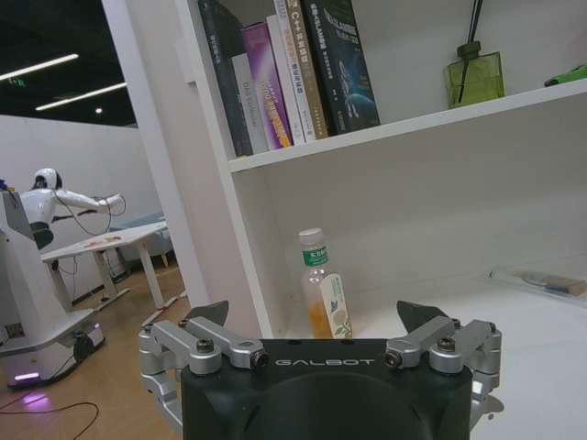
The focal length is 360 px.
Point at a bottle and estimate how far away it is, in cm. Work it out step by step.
Position in the image: (321, 284)
Edge pixels: (302, 289), (341, 281)
Size in the image = sqrt((341 - 302)**2 + (289 - 281)**2) = 40 px
Real size ~ 6.5 cm
Distance from the camera = focal length * real size / size in the image = 360 * 6.5 / 40 = 58.5 cm
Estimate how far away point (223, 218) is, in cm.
81.8
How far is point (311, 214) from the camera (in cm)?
78.8
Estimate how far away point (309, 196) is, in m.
0.780
